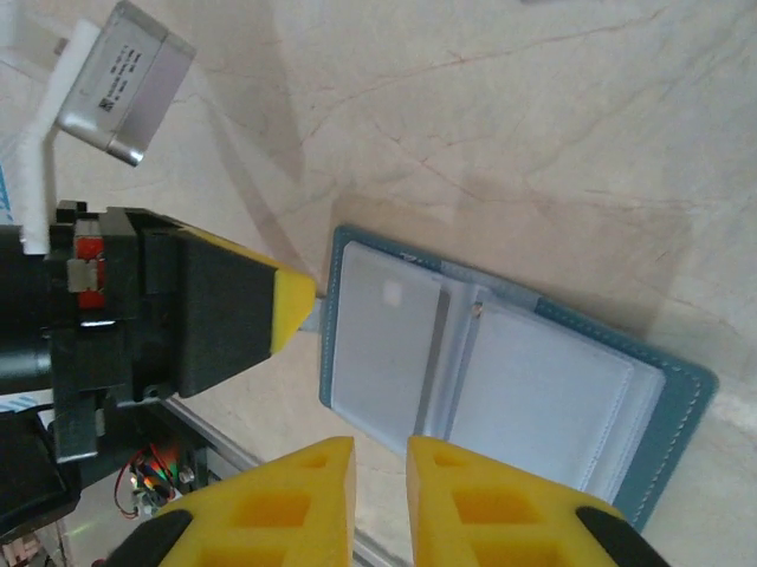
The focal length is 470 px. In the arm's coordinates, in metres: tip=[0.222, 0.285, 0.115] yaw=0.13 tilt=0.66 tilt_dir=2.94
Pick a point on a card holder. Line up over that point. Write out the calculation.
Card holder: at (509, 378)
Spot straight below the gripper: (526, 335)
Offset right in the image: about -0.004 m
Offset up in the image: about -0.018 m
Image right, in the arm's axes = (cos(yaw), sin(yaw)) = (cos(0.13), sin(0.13)) = (0.992, 0.130)
Image up, in the arm's axes = (-sin(yaw), cos(yaw)) = (-0.130, 0.992)
Move = offset right * image right + offset up * image up = -0.004 * (0.992, 0.130) + (-0.018) * (-0.130, 0.992) = (-0.002, -0.018) m
Target = tip + move = (0.222, 0.285) + (-0.002, -0.018) = (0.220, 0.267) m
Length of the move = sqrt((-0.002)^2 + (-0.018)^2) = 0.018 m
Lined up already (within 0.02 m)? 0.018 < 0.02, so yes
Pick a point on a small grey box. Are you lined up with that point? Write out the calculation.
Small grey box: at (128, 80)
Spot straight below the gripper: (526, 335)
Offset right in the image: about -0.103 m
Offset up in the image: about 0.083 m
Image right, in the arm's axes = (cos(yaw), sin(yaw)) = (cos(0.13), sin(0.13)) = (0.992, 0.130)
Image up, in the arm's axes = (-sin(yaw), cos(yaw)) = (-0.130, 0.992)
Move = offset right * image right + offset up * image up = -0.103 * (0.992, 0.130) + 0.083 * (-0.130, 0.992) = (-0.113, 0.069) m
Target = tip + move = (0.222, 0.285) + (-0.113, 0.069) = (0.109, 0.354) m
Length of the move = sqrt((-0.113)^2 + 0.069^2) = 0.132 m
Lined up (within 0.02 m)? 0.132 >= 0.02, so no
